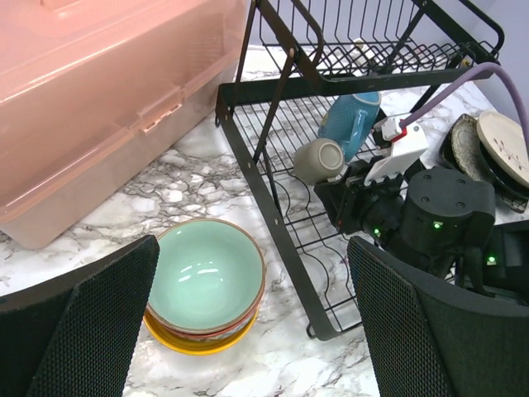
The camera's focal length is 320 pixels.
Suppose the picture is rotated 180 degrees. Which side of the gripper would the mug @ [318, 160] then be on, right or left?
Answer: left
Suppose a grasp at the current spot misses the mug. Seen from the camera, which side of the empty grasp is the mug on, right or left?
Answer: right
